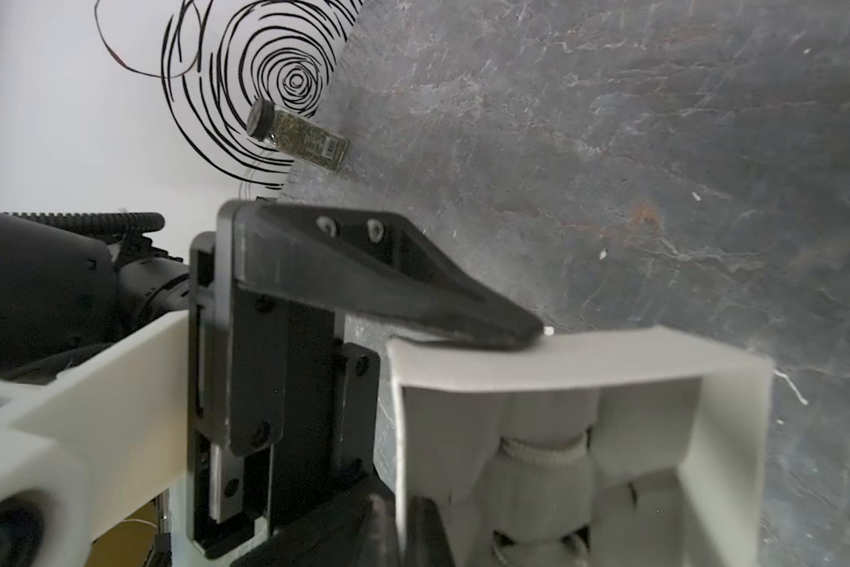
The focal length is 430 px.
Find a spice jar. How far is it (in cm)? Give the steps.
Position in the image: (300, 138)
Edge pixels: (249, 113), (344, 158)
Span in the image = sqrt((344 - 249)^2 + (158 - 113)^2) = 105 px
True span: about 11.2 cm
Depth = focal length * true span / span in the image = 430 * 11.2 / 105 = 45.9 cm
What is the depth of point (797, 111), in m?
0.197
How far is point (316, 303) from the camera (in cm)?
11.2
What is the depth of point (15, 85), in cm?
51.2
